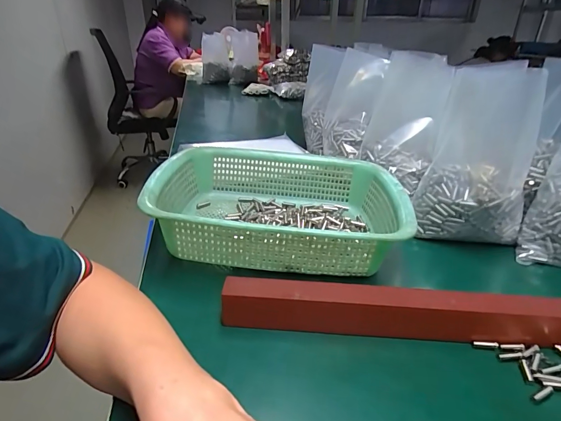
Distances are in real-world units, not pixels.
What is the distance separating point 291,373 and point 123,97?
7.356 feet

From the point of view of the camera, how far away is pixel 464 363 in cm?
30.3

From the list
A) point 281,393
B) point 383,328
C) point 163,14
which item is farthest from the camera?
point 163,14

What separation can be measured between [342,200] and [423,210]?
0.120m

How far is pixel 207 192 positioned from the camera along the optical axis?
20.95 inches

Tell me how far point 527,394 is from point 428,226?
0.234m

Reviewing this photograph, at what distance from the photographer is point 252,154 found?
52.6cm

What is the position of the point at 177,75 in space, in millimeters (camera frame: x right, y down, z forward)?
(-586, -766, 2026)

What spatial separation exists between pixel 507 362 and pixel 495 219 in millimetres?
194

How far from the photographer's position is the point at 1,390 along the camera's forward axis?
47.2 centimetres

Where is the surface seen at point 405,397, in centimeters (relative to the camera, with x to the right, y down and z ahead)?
(9.4, 14.1, 26.9)

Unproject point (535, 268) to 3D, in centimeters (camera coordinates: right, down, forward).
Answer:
(31.6, 7.2, 44.2)

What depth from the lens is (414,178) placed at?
531 millimetres

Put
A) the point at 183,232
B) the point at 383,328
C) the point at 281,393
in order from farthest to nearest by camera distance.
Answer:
the point at 183,232 → the point at 383,328 → the point at 281,393

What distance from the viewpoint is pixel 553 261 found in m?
0.439

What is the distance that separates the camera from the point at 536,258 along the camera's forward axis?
1.449ft

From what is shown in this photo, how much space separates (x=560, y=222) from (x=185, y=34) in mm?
2255

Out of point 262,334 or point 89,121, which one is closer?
point 262,334

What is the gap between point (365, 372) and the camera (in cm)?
28.9

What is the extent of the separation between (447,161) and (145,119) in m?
2.046

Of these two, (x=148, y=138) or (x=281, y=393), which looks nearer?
(x=281, y=393)

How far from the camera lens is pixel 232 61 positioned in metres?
1.592

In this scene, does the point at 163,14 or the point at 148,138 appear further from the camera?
the point at 148,138
